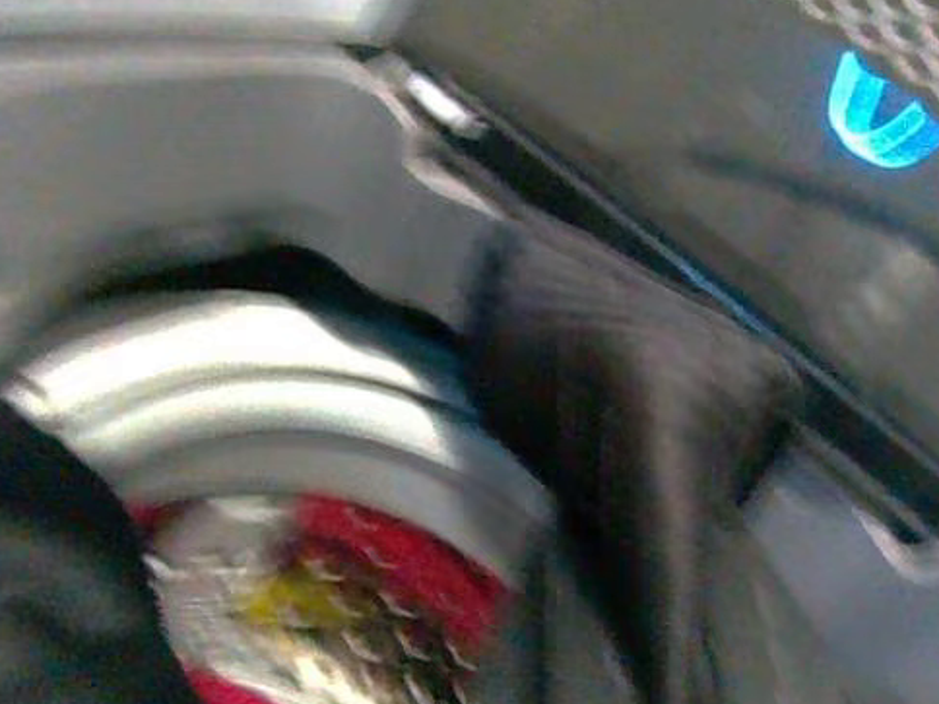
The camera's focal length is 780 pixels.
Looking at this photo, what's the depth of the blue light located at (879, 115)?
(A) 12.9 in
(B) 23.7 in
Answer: (A)
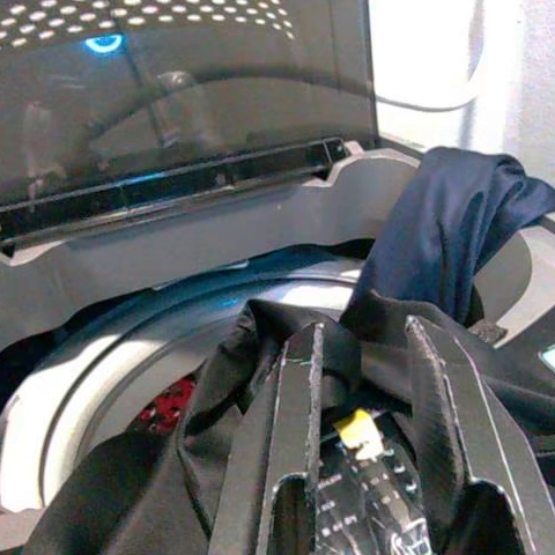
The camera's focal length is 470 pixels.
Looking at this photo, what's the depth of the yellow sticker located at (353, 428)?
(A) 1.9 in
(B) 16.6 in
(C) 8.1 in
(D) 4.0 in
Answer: (C)
